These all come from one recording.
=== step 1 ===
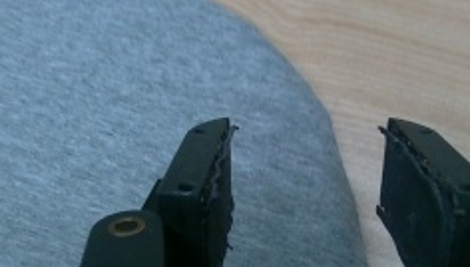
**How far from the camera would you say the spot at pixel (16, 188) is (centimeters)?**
The depth is 14.0 centimetres.

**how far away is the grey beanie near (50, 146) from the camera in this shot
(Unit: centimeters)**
It's about 14.3 centimetres away.

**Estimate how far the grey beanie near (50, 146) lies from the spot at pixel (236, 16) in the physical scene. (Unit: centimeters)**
~7.5 centimetres

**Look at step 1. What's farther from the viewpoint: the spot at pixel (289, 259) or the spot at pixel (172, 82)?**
The spot at pixel (172, 82).

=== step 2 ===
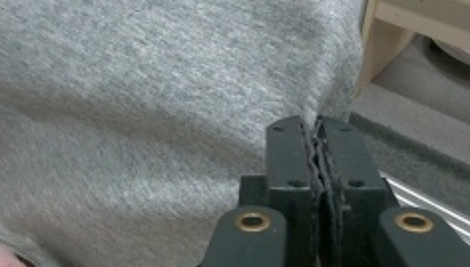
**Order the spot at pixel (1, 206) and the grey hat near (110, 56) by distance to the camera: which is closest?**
The grey hat near (110, 56) is nearer the lens.

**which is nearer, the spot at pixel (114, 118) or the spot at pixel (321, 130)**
the spot at pixel (321, 130)

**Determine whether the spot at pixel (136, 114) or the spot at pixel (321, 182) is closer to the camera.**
The spot at pixel (321, 182) is closer.

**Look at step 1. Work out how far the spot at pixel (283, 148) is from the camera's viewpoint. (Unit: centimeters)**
I'd estimate 13.4 centimetres.

